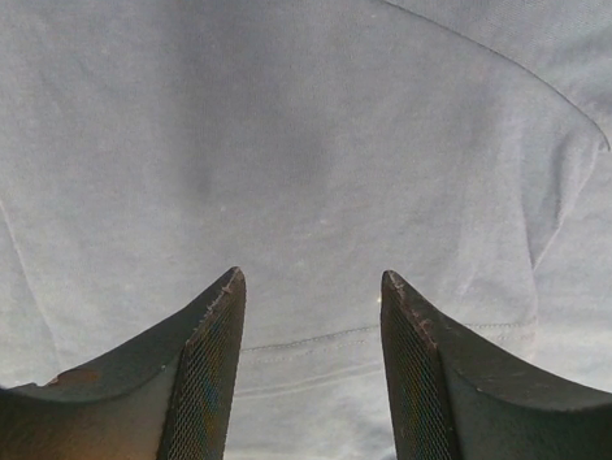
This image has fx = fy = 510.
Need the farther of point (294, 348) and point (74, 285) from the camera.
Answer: Point (294, 348)
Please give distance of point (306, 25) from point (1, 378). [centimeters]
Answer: ~17.9 centimetres
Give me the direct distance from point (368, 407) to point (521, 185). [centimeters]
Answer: ~13.0 centimetres
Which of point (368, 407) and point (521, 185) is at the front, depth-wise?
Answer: Point (521, 185)
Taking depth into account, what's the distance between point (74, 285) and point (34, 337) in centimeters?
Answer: ~2.9 centimetres
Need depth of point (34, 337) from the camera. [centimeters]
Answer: ~19.6 centimetres
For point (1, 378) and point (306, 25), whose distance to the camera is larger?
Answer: Point (1, 378)
